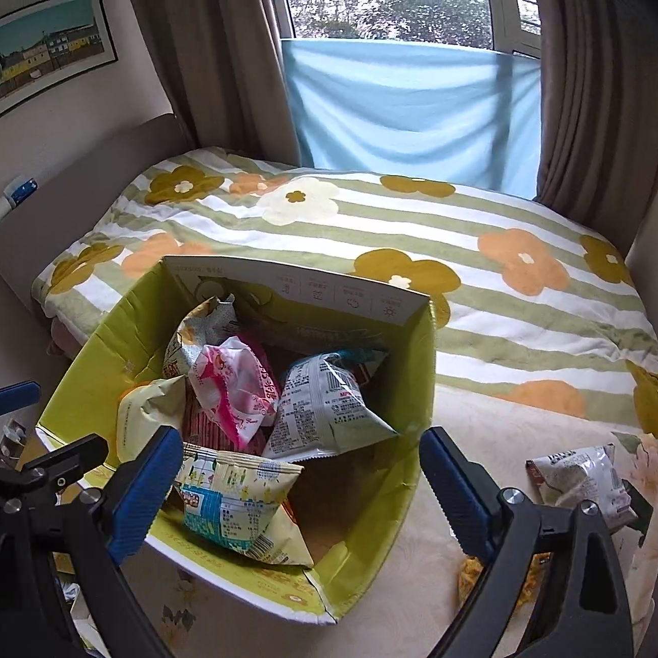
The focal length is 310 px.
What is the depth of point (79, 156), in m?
0.757
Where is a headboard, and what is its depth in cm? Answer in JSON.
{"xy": [66, 206], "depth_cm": 76.8}
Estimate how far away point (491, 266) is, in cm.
62.3
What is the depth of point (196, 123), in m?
1.048
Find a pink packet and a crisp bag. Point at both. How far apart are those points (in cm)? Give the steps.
Pink packet: at (235, 389), depth ≈ 22.1 cm
Crisp bag: at (235, 496), depth ≈ 17.2 cm
Difference in the image plane ≈ 6.1 cm
Depth difference = 22.1 − 17.2 = 4.9 cm
Distance = √(difference in the image plane² + depth difference²) = √(6.1² + 4.9²) = 7.8 cm
